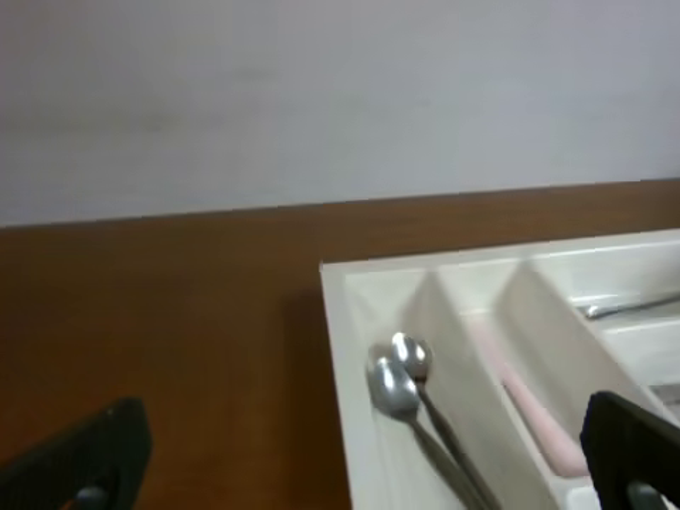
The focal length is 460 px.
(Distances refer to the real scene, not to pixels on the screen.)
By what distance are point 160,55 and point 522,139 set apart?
460 millimetres

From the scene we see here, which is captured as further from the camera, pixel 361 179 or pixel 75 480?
pixel 361 179

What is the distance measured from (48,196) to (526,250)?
561mm

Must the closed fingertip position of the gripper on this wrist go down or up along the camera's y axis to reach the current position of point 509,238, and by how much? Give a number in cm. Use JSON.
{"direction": "up", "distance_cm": 5.3}

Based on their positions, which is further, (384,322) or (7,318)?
(7,318)

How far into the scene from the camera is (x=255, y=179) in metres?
0.604

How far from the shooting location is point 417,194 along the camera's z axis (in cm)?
63.3

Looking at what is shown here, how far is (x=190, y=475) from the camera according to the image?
279mm

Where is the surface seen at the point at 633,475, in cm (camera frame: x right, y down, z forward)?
(5.1, 3.8, 7.6)

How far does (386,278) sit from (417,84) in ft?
0.998

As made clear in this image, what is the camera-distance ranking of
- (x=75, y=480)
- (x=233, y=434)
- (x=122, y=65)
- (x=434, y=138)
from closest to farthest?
(x=75, y=480), (x=233, y=434), (x=122, y=65), (x=434, y=138)

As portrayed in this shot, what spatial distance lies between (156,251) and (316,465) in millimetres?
340

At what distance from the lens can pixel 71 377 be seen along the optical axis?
0.359m

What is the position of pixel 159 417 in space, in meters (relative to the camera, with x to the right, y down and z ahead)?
(-0.123, 0.111, 0.320)

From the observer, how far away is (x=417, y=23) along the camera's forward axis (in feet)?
1.747

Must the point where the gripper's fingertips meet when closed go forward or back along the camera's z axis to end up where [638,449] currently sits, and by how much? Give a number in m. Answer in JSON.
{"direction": "back", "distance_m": 0.021}

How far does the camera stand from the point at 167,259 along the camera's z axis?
0.510m

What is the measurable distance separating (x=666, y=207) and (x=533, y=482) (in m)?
0.507

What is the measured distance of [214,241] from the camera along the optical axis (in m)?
0.542

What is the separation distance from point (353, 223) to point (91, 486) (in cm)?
49.6

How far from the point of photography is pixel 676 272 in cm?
40.2

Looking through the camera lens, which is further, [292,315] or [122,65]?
[122,65]

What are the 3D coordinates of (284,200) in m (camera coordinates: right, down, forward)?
(-0.074, -0.073, 0.621)

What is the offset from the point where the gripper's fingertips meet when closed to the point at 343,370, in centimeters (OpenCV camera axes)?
(-0.3, 3.7, 18.9)

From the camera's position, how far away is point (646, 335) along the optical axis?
0.985ft

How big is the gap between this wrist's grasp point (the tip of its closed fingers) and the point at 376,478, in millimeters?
143

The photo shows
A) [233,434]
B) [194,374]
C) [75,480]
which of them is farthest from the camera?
[194,374]
